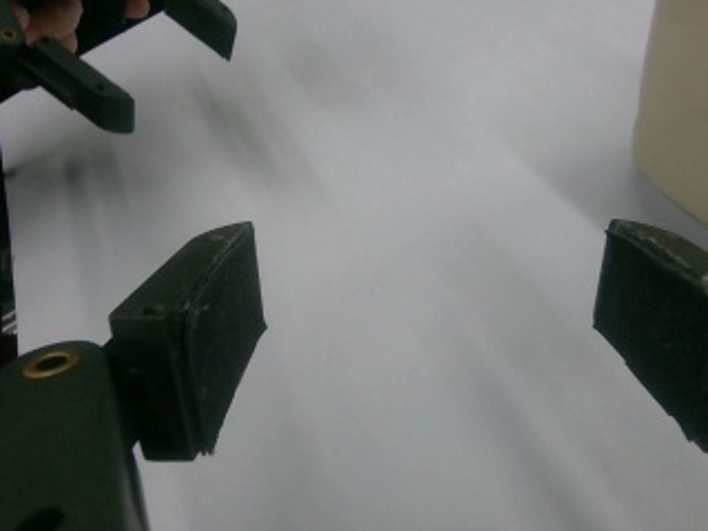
Input: depth of the spot at x=271, y=286
[centimetres]
Output: About 23.6 cm
Input: depth of the spot at x=306, y=58
[centimetres]
Output: About 33.2 cm
Input: depth of the spot at x=664, y=102
[centimetres]
Output: About 15.9 cm
Input: depth of the spot at x=454, y=355
[centimetres]
Output: About 18.7 cm
